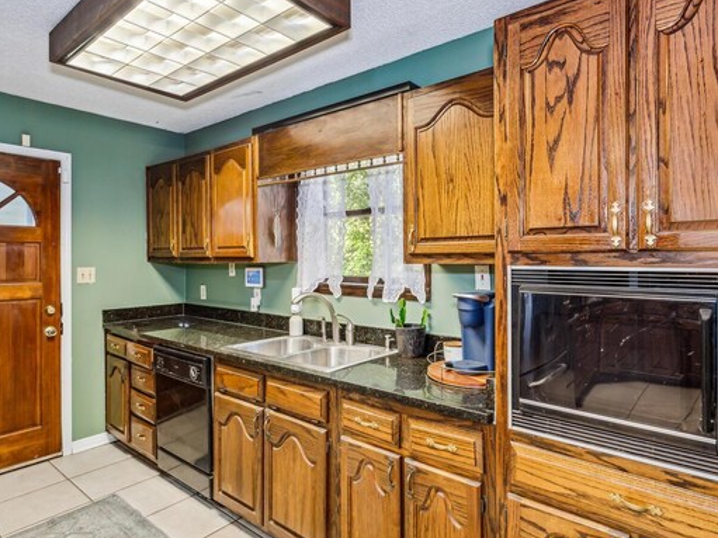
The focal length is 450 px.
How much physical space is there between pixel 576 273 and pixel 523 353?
0.30 m

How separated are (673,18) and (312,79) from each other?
1.97 meters

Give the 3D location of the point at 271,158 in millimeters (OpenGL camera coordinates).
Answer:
(-504, 650, -2643)

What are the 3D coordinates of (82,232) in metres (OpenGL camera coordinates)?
(-2.03, 0.27, -3.41)

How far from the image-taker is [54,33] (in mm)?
2182

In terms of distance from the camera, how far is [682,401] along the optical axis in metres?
1.12

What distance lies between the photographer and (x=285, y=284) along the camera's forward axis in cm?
315

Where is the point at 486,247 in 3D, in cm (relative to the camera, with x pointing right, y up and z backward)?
(51, 8, -175)

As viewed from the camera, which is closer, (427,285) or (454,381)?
(454,381)

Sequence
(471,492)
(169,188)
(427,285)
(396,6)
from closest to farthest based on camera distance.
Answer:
(471,492), (396,6), (427,285), (169,188)

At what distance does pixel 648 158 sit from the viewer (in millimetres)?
1172

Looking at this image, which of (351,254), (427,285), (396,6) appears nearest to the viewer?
(396,6)

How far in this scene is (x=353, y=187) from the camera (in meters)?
2.72

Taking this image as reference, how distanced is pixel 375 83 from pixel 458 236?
1.18 m

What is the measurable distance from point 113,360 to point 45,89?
1891mm

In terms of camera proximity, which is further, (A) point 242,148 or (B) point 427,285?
(A) point 242,148

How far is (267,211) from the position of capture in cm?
286

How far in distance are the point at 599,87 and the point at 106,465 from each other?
362 cm

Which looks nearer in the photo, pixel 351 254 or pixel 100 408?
pixel 351 254

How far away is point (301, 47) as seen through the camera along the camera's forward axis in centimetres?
201

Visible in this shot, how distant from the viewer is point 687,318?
112 centimetres

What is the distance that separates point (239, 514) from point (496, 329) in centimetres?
178

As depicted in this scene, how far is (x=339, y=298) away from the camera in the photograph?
2790 millimetres
